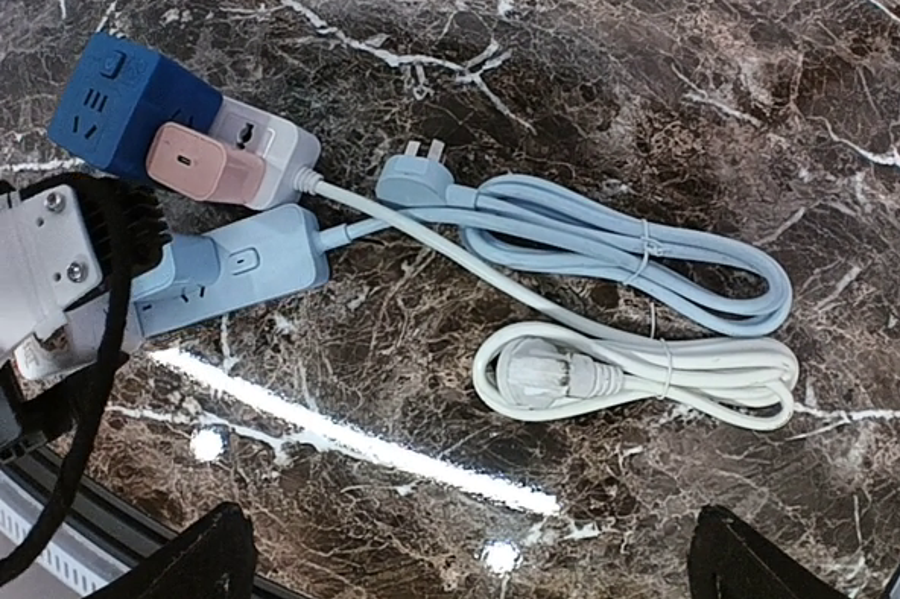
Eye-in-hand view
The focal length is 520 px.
- side shift to align with the pink charger near (204, 169): left by 117 mm
- the pink charger near (204, 169) ahead of fingertips along the gripper's pointing direction: 140 mm
- end-effector offset to the plug near (126, 90): left by 155 mm, up by 82 mm and forward by 142 mm
